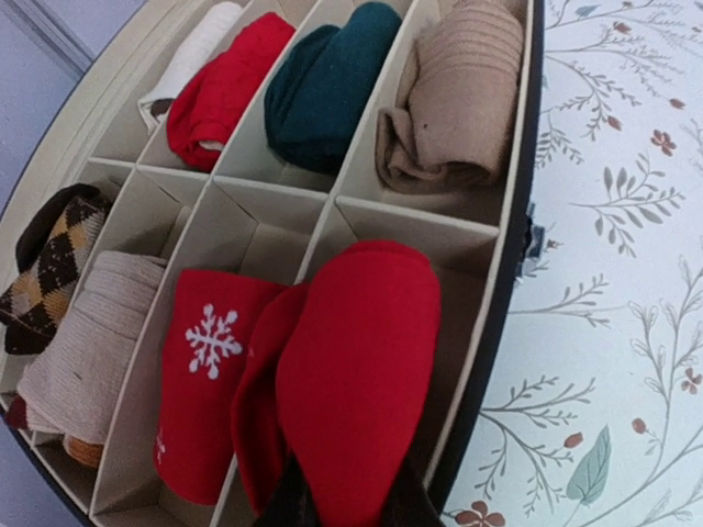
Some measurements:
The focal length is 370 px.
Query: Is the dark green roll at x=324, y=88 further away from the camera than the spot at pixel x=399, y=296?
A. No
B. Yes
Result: B
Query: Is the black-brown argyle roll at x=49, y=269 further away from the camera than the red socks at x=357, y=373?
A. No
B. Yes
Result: B
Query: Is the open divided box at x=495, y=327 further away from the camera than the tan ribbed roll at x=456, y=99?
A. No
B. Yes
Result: A
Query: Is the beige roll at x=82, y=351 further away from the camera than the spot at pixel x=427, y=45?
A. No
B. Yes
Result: A
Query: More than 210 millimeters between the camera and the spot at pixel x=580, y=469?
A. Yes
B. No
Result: B
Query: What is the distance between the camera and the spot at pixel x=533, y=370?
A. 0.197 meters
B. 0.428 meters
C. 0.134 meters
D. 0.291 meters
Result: C
